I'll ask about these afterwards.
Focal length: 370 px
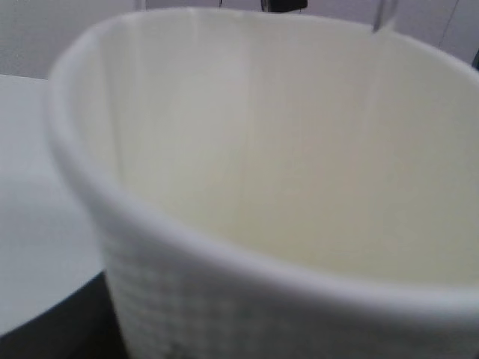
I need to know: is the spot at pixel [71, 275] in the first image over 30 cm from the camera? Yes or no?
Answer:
no
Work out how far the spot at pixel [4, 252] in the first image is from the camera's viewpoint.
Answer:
approximately 26.0 cm
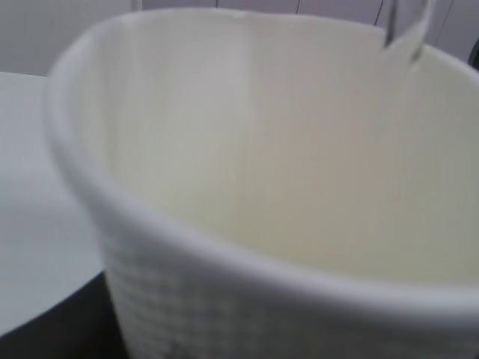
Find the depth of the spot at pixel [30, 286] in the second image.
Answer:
approximately 23.9 cm
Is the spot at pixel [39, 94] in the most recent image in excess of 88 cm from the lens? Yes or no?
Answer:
no
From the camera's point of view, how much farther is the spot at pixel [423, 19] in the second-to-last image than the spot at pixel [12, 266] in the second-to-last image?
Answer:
approximately 80.9 cm
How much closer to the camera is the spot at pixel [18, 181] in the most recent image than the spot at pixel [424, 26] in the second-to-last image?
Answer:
74.5 cm
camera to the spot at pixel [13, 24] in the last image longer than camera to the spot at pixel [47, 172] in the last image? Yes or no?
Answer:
yes
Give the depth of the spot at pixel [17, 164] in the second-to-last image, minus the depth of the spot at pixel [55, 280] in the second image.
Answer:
10.0 cm
